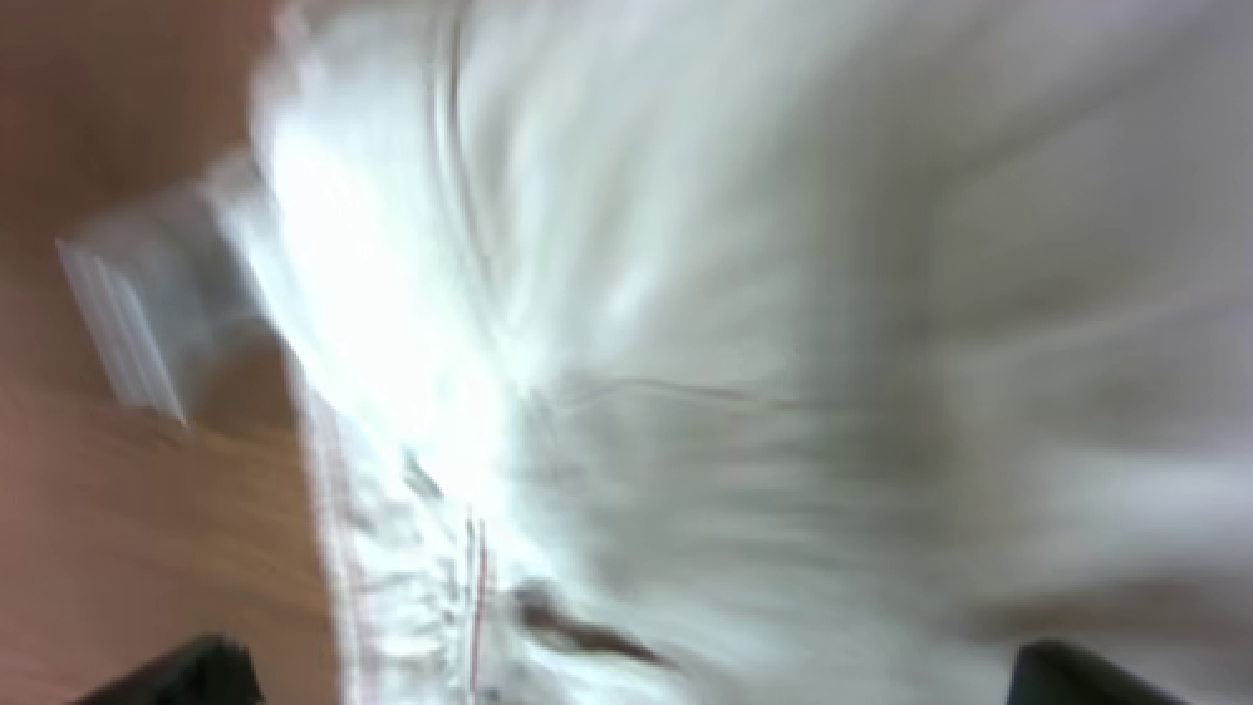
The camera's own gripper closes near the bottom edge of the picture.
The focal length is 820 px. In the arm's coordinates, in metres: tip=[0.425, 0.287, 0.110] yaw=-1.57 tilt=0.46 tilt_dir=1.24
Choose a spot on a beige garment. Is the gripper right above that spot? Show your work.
Beige garment: pixel (847, 269)
Going straight down, the gripper lands at: (846, 395)
Gap right in the image ≈ -0.002 m
Gap up in the image ≈ 0.031 m
Image right, in the arm's axes = (cos(yaw), sin(yaw)) = (cos(-1.57), sin(-1.57)) = (0.001, -1.000)
Image up, in the arm's axes = (-sin(yaw), cos(yaw)) = (1.000, 0.001)
Move = gap right × image right + gap up × image up = -0.002 × (0.001, -1.000) + 0.031 × (1.000, 0.001) = (0.031, 0.002) m
New position = tip + move = (0.425, 0.287) + (0.031, 0.002) = (0.456, 0.289) m
Distance to move = √(0.031² + 0.002²) = 0.031 m
Lined up (within 0.02 m)? 0.031 ≥ 0.02, so no
